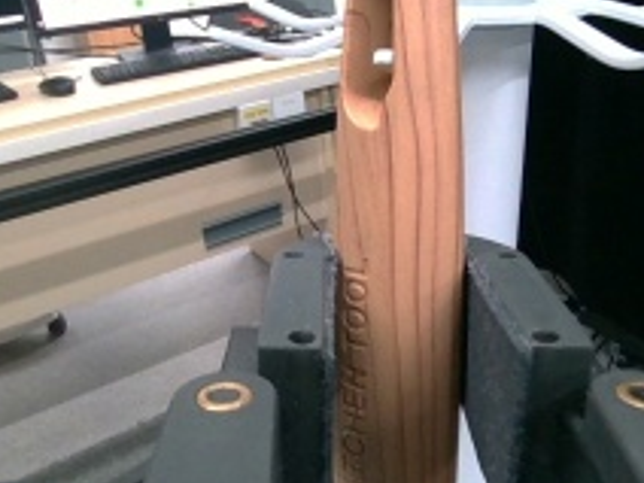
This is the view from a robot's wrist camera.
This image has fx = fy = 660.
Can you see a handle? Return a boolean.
true
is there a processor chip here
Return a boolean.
false
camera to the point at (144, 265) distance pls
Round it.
Approximately 148 centimetres.
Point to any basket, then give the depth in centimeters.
The camera can't see the basket from here.
